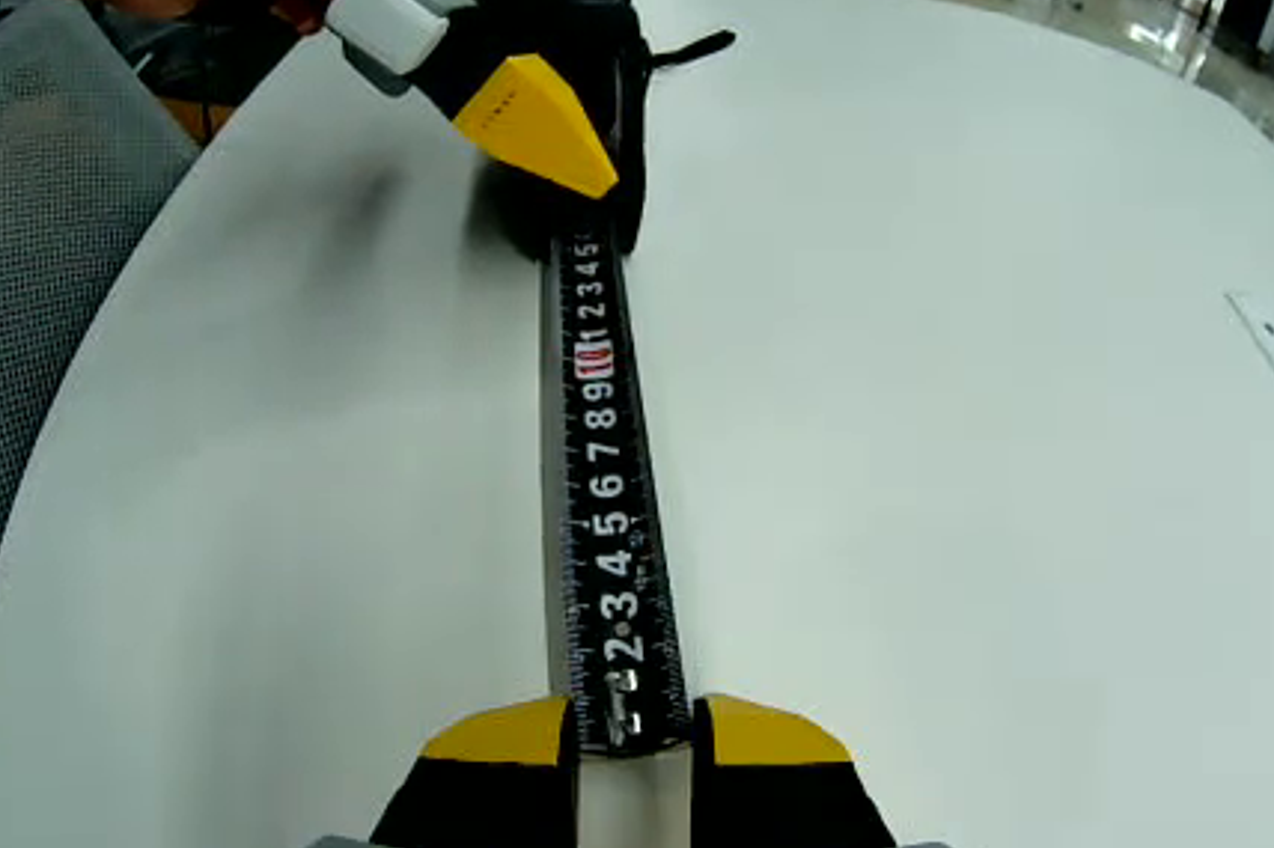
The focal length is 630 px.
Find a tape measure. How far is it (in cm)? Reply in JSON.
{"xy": [602, 495], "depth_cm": 13.9}
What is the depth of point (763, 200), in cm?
24.5
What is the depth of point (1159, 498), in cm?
16.3
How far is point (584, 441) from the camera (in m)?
0.149
